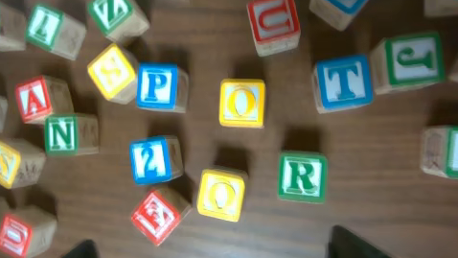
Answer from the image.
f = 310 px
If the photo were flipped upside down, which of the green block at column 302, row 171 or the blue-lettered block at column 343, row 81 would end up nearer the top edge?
the green block
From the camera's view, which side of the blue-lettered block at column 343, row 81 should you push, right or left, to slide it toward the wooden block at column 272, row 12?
right
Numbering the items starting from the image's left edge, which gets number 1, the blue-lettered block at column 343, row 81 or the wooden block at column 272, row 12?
the wooden block
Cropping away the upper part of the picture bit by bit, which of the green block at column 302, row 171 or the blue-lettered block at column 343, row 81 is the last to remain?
the green block
